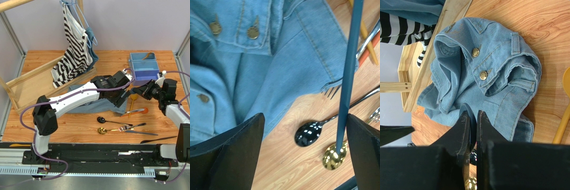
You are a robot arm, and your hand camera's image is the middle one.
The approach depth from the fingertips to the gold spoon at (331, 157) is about 3 centimeters.
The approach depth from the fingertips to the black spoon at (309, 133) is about 6 centimeters.
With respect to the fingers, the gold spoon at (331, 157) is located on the right.
